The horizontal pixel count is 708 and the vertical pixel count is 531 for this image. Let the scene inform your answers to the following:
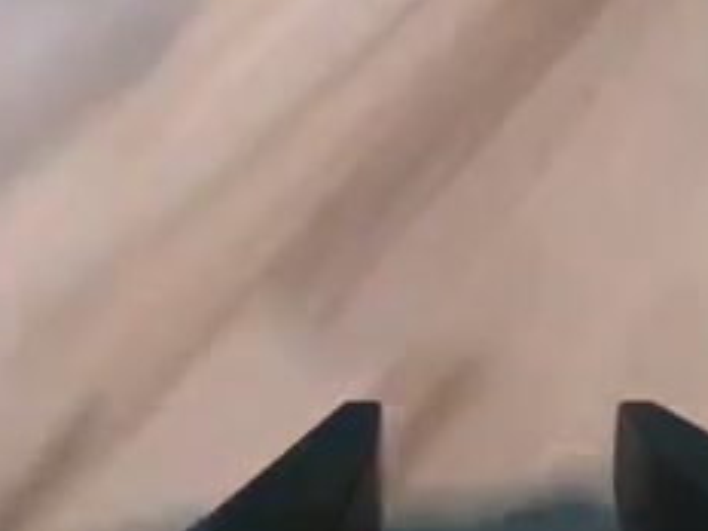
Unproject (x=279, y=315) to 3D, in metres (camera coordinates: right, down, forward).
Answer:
(-0.020, 0.014, 0.273)

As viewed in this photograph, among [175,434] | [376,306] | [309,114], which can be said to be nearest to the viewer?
[175,434]

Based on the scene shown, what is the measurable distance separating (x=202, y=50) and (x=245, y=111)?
1.03 inches

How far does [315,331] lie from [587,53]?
14.3 cm

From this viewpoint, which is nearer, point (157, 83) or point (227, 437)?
point (227, 437)

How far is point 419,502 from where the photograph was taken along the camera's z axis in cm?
25.4

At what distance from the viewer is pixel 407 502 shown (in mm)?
253

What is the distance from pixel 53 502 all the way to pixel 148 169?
0.10 m

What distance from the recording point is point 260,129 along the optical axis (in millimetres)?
300

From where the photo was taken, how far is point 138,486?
0.25 meters

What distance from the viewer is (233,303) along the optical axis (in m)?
0.27

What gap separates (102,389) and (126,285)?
3.0 cm

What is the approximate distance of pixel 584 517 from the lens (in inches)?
10.16

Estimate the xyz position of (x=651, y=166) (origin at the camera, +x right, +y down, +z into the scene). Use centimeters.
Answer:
(9.7, -3.2, 31.7)

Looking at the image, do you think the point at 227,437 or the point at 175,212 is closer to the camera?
the point at 227,437

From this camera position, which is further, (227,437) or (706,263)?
(706,263)

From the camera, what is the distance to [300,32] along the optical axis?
12.64 inches

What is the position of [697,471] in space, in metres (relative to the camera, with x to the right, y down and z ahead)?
(0.030, 0.018, 0.083)

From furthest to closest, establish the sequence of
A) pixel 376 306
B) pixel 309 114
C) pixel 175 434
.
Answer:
pixel 309 114 > pixel 376 306 > pixel 175 434

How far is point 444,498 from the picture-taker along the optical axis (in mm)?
255

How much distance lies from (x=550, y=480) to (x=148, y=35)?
0.591 feet

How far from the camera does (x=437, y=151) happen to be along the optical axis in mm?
307

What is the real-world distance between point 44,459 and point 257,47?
0.14 metres
